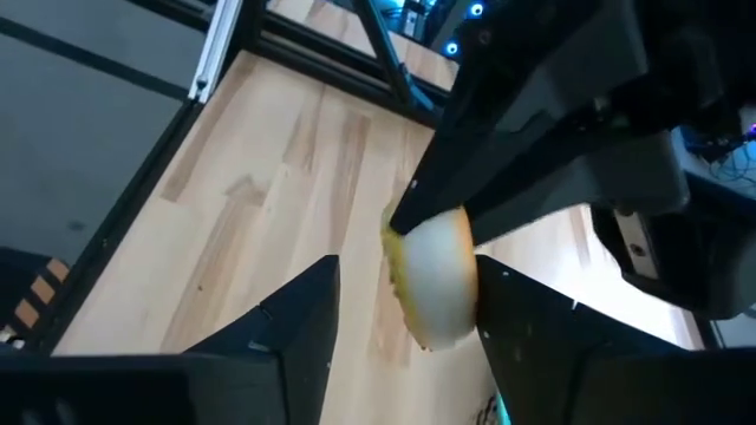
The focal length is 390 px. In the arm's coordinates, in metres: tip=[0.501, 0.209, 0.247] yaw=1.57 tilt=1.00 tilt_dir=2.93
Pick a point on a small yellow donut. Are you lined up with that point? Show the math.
Small yellow donut: pixel (431, 255)
Where the gripper would land if it went straight down: (412, 275)
Gap right in the image ≈ -0.001 m
Gap up in the image ≈ -0.001 m
Image right, in the arm's axes = (cos(yaw), sin(yaw)) = (cos(1.57), sin(1.57)) = (0.001, 1.000)
Image up, in the arm's axes = (-sin(yaw), cos(yaw)) = (-1.000, 0.001)
Move = gap right × image right + gap up × image up = -0.001 × (0.001, 1.000) + (-0.001) × (-1.000, 0.001) = (0.001, -0.001) m
New position = tip + move = (0.501, 0.209) + (0.001, -0.001) = (0.502, 0.208) m
Length of the move = √(0.001² + (-0.001)²) = 0.001 m
Lined up (within 0.02 m)? 0.001 < 0.02, so yes
